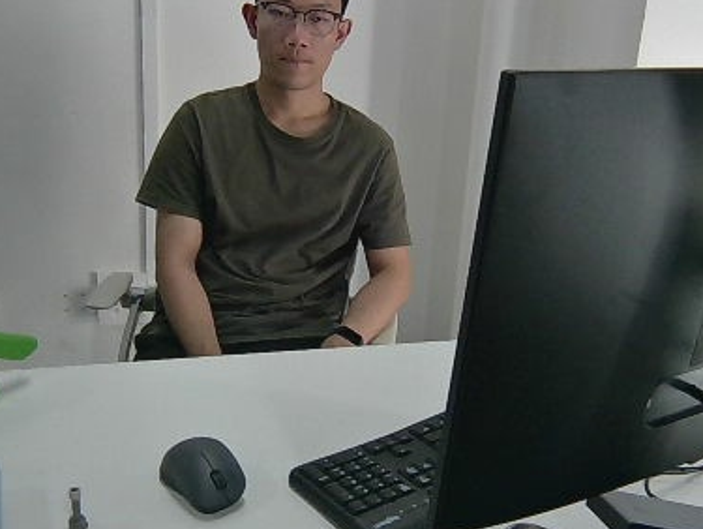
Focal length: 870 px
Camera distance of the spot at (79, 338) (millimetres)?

Its depth is about 2373 mm.

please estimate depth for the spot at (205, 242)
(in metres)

The depth is 1.643 m.

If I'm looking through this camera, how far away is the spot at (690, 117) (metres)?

Its depth is about 0.552 m.

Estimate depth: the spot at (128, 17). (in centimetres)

Depth: 213.2 cm.

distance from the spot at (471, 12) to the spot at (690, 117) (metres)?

Best guess: 1.684 m.

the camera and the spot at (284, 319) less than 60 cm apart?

Nope

